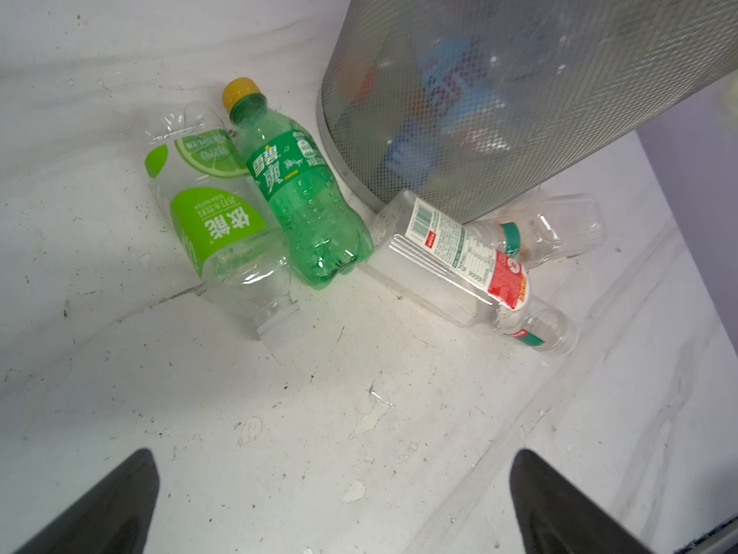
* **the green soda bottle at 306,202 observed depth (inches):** 9.4
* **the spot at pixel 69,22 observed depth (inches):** 9.9
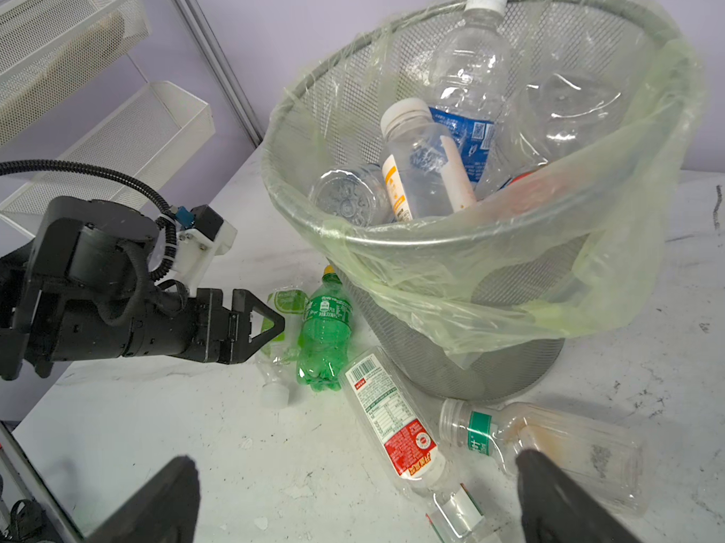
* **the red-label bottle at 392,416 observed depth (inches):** 13.7
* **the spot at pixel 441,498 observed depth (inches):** 12.4
